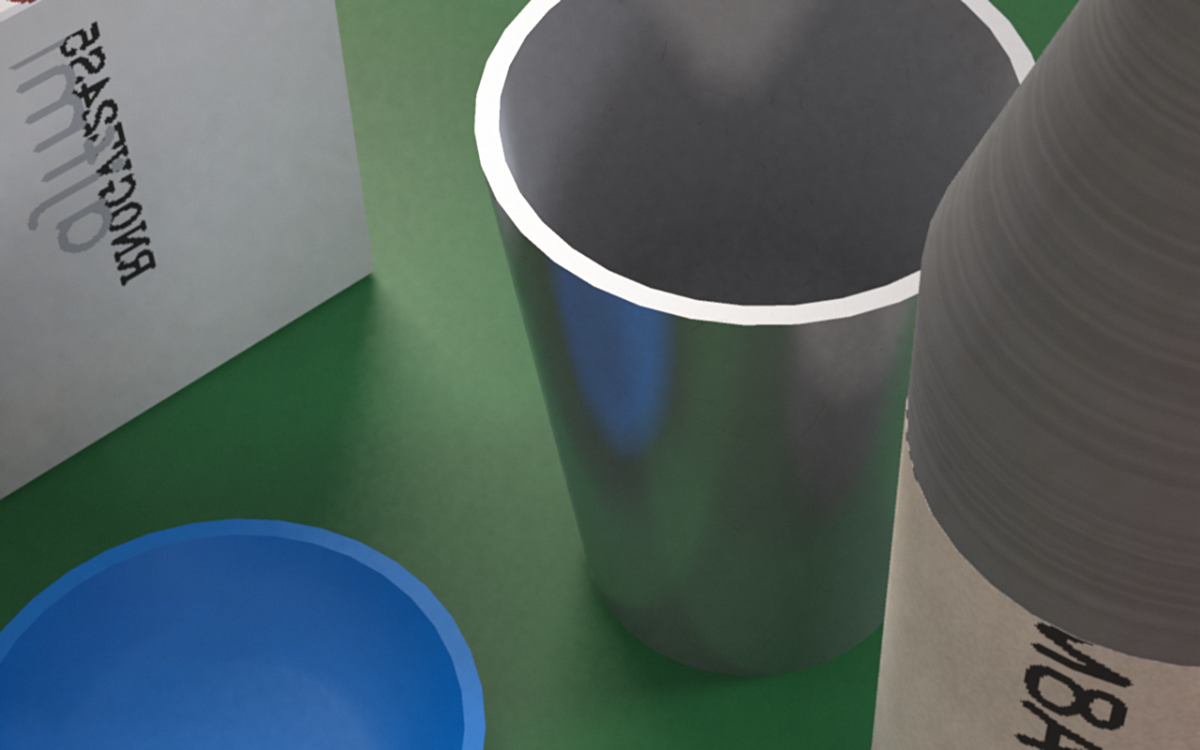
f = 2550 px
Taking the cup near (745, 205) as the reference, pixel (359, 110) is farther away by 3.3 inches.
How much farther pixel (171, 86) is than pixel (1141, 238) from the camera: 6.2 inches.
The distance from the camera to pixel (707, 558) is 14.2 inches.
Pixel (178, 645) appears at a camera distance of 15.4 inches.
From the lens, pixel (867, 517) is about 14.0 inches away.
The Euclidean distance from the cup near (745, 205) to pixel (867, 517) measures 2.3 inches.
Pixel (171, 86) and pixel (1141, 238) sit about 7.8 inches from each other.
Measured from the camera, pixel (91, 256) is 15.5 inches away.
